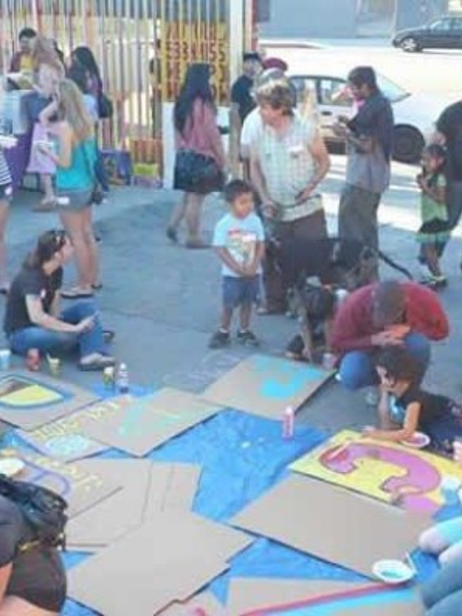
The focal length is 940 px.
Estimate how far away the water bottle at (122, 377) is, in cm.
517.2
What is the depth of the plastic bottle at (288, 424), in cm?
467.6
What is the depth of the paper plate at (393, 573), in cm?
357.6
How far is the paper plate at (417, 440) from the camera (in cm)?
448.0
